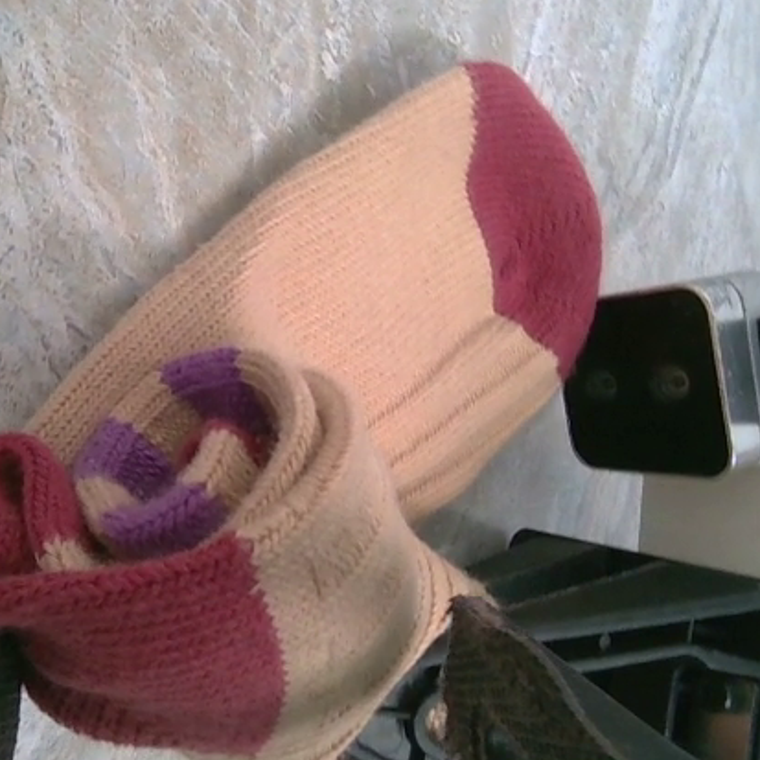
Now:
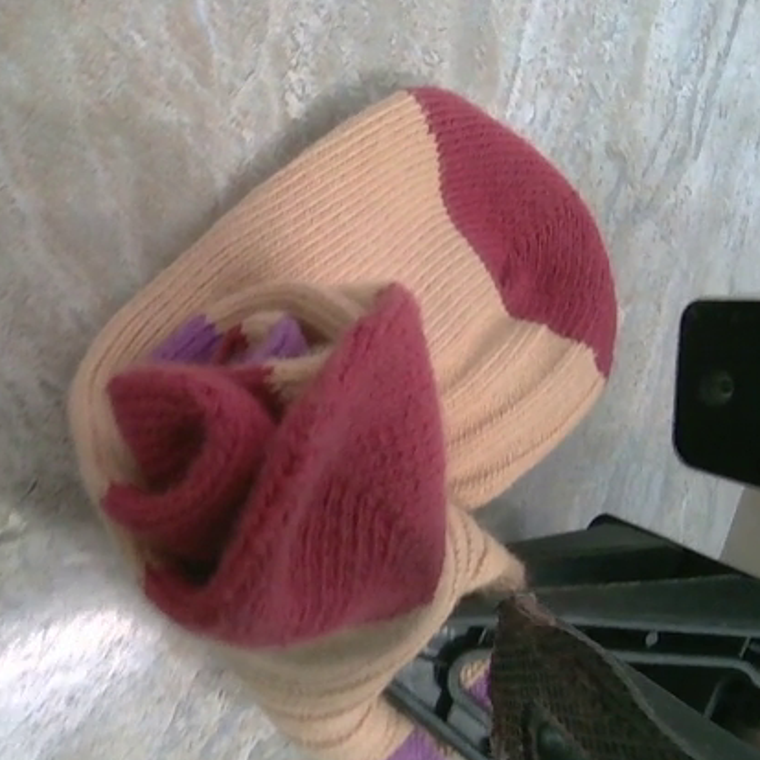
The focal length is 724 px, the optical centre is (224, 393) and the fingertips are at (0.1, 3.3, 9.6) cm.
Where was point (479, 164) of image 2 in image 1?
[509, 155]
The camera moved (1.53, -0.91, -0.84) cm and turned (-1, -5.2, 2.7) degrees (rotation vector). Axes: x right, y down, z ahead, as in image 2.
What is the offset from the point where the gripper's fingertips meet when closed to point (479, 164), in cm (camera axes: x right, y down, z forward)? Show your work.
In image 1: (509, 155)
Lens distortion: small
With the camera's turn undone = (509, 155) rotated by (1, 5.2, -2.7) degrees = (577, 115)
Shift in x = 577 - 479 = 98 px
Pixels from centre = 577 - 224 = 353 px
Depth = (focal length · move right - pixels from centre · move ahead) / shift = (724 · 1.53 - 353 · (-0.84)) / 98 = (1107.72 - (-296.52)) / 98 = 1404.24 / 98 = 14.3 cm
Right of the camera = (x - centre x) · depth / focal length = (479 - 224) · 14.3 / 724 = 5.0 cm
Down from the camera = (y - centre y) · depth / focal length = (164 - 393) · 14.3 / 724 = -4.5 cm
From the fingertips = (right, down, depth) - fingertips = (5.0, -4.5, 14.3) - (0.1, 3.3, 9.6) = (4.9, -7.8, 4.7) cm
Would the fingertips close on that exact spot? no
